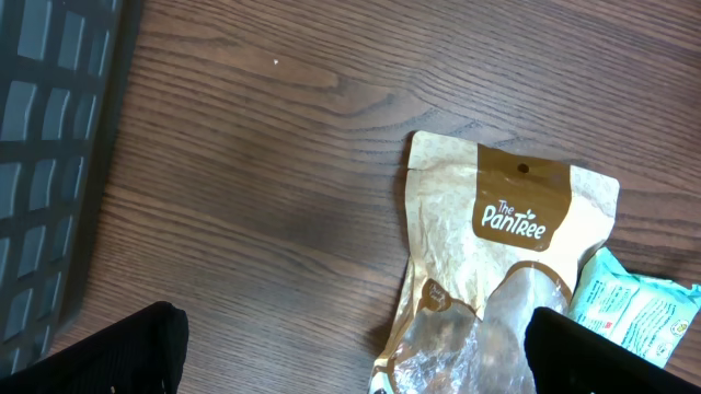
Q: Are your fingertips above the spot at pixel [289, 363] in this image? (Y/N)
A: Y
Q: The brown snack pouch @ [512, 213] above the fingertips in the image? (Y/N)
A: Y
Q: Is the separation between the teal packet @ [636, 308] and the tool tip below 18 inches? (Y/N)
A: Y
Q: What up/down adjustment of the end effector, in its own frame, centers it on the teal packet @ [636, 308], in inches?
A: down: 4 inches
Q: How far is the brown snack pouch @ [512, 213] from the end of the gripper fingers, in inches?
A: 7 inches
